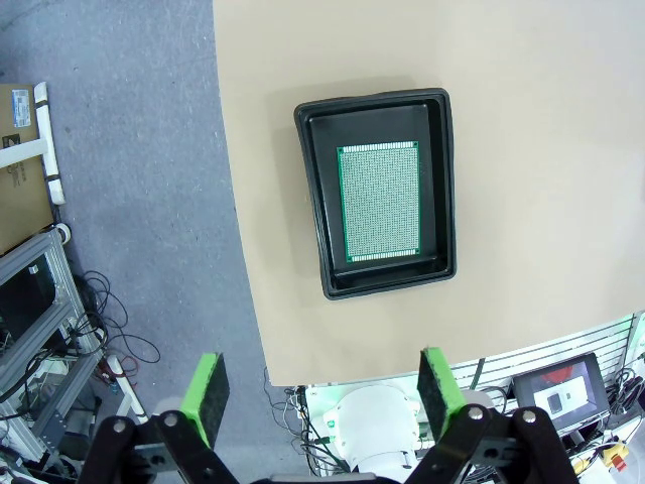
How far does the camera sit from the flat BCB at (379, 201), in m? 0.36 meters
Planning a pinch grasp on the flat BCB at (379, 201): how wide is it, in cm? 8 centimeters
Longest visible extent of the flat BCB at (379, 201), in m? 0.12 meters
